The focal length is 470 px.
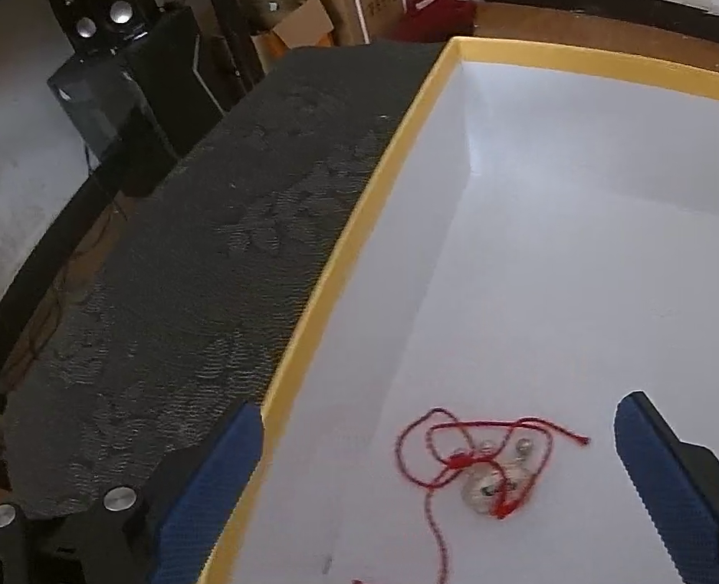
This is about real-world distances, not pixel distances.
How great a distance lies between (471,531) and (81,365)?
0.29 metres

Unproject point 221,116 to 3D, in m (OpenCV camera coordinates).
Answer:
(-0.330, -0.397, 1.001)

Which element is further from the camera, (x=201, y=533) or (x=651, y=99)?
(x=651, y=99)

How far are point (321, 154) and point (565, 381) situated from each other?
0.826ft

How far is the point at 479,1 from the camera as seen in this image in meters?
1.35

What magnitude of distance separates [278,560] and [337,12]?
123.0cm

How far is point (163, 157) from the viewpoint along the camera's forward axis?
38.09 inches

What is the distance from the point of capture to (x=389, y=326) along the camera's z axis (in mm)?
224

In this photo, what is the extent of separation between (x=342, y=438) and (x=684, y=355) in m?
0.18

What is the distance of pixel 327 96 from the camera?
410 millimetres

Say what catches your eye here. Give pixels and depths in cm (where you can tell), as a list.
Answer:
- red-cord necklace [471, 467]
- yellow-rimmed box [356, 234]: 17.3 cm

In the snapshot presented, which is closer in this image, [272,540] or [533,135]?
[272,540]

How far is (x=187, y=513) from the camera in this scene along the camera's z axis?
0.08 m

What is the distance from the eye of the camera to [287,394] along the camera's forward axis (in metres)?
0.15

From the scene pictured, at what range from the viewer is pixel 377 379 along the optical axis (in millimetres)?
224

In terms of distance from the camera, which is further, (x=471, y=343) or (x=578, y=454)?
(x=471, y=343)

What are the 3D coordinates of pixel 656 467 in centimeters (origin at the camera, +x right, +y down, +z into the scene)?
(6.1, 3.8, 7.9)

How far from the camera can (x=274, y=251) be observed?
319 mm
